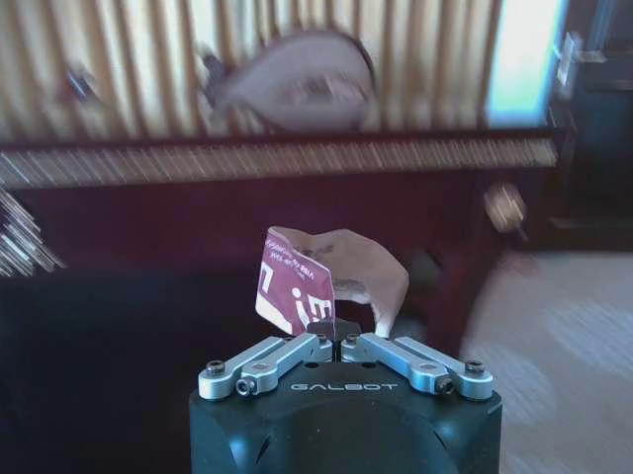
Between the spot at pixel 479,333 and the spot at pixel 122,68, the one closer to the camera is the spot at pixel 479,333.
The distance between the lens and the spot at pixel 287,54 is 1.79 meters.
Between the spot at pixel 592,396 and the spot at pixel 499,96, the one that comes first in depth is the spot at pixel 592,396.
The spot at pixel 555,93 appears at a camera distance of 1.70 meters.
